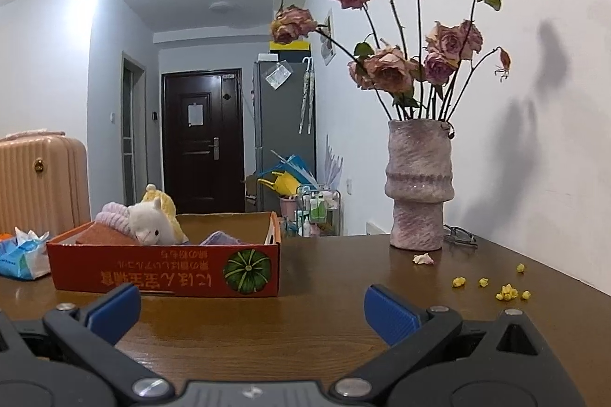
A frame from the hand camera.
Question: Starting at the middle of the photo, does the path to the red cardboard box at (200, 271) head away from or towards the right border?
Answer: away from

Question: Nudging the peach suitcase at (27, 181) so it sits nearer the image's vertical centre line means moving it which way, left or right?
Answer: right

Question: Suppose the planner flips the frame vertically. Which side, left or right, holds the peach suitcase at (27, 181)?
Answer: left

